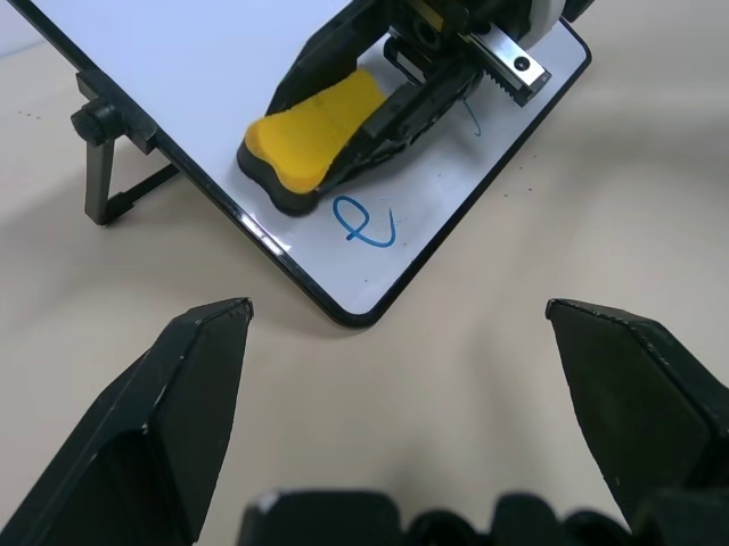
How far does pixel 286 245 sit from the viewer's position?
0.548 ft

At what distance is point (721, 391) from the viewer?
0.206 feet

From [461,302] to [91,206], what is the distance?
17.4 centimetres

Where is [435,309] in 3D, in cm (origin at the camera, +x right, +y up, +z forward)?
(2.7, -1.3, 17.0)

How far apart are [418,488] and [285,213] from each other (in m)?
0.105

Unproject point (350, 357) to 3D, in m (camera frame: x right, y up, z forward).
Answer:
(-0.005, -0.029, 0.160)

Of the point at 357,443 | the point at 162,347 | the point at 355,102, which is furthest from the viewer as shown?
the point at 355,102

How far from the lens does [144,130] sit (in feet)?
0.477

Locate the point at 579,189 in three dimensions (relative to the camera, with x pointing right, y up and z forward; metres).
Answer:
(0.100, 0.040, 0.207)

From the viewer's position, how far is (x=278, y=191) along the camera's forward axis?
166mm

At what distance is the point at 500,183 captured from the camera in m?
0.218

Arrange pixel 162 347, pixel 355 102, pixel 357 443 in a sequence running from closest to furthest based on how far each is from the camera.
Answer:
pixel 162 347, pixel 357 443, pixel 355 102

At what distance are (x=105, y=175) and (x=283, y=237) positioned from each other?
0.258 feet

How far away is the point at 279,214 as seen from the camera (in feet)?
0.558

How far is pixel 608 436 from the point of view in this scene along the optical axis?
0.262ft

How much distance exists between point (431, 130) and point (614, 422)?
16.3 cm

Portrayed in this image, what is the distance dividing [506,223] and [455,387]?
3.35 inches

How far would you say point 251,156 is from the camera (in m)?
0.164

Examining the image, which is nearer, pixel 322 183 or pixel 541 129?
pixel 322 183

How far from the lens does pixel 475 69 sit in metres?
0.181

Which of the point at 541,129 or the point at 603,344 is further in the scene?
the point at 541,129

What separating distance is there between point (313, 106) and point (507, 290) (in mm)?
104
